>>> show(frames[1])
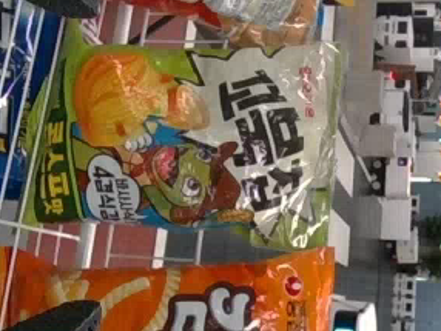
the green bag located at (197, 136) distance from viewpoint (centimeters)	43.6
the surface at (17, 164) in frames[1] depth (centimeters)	49.6
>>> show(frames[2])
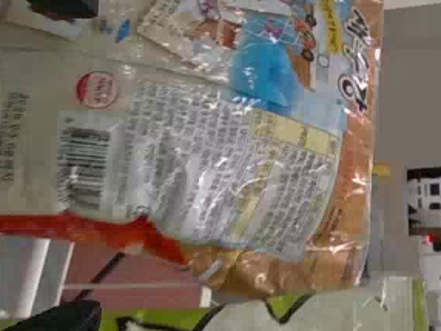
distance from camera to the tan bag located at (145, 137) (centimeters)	23.2
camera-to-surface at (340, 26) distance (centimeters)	27.3
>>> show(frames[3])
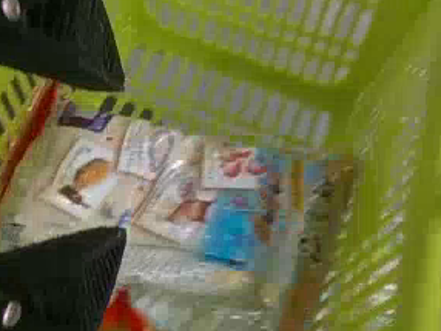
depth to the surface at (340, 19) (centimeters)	41.2
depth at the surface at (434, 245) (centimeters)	21.6
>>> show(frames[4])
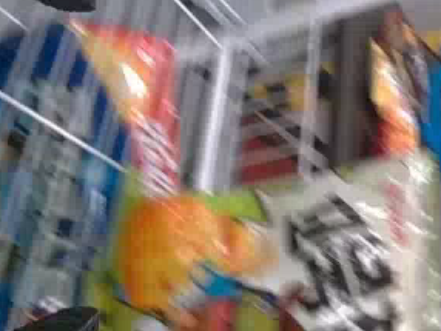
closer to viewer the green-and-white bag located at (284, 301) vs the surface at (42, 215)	green-and-white bag located at (284, 301)
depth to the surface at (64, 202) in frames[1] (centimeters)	44.1
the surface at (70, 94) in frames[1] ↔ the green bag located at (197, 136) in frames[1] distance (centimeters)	9.2
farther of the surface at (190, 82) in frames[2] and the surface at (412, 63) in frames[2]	surface at (412, 63) in frames[2]
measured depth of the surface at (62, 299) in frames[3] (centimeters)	15.1
